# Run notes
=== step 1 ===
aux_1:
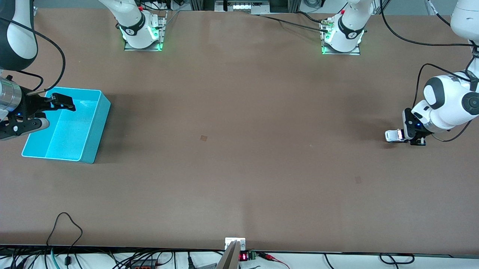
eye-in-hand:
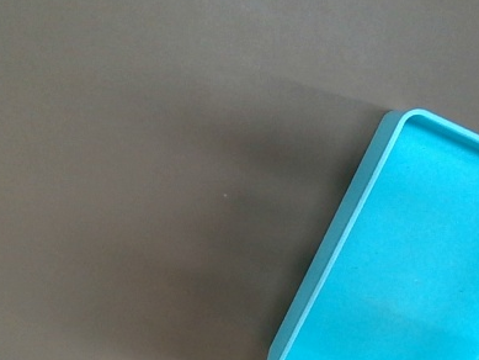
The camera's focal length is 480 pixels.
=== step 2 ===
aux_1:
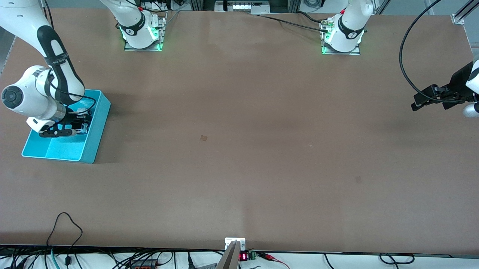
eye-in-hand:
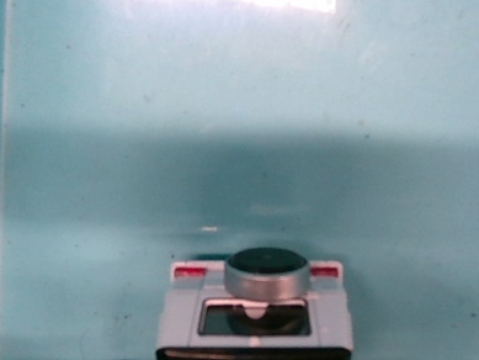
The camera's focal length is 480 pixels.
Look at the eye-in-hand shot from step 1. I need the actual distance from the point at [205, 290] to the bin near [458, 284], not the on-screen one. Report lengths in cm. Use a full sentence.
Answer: The distance from the point at [205, 290] to the bin near [458, 284] is 27.3 cm.
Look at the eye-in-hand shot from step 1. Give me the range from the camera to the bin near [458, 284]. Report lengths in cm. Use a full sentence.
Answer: The range from the camera to the bin near [458, 284] is 48.5 cm.
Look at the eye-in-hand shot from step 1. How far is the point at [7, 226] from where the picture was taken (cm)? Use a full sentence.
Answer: The depth of the point at [7, 226] is 52.5 cm.
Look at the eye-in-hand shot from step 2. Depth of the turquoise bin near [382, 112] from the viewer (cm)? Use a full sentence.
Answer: Along the camera's viewing axis, the turquoise bin near [382, 112] is 14.2 cm out.
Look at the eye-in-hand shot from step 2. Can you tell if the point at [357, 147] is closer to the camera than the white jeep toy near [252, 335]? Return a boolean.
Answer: false
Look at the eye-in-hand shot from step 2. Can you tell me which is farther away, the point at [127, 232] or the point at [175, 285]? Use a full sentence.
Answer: Comparing the point at [175, 285] and the point at [127, 232], the more distant object is the point at [127, 232].
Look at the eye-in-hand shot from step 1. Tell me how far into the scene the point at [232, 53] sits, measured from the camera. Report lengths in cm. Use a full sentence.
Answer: The point at [232, 53] has a depth from the camera of 45.9 cm.
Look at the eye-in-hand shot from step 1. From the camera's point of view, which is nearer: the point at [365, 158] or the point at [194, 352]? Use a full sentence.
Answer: Between the point at [365, 158] and the point at [194, 352], the one more in the foreground is the point at [365, 158].
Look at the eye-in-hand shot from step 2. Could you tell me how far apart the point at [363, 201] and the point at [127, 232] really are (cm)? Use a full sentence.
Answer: distance from the point at [363, 201] to the point at [127, 232] is roughly 7.5 cm
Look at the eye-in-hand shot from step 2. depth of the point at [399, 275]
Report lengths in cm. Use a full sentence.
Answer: Along the camera's viewing axis, the point at [399, 275] is 15.1 cm out.
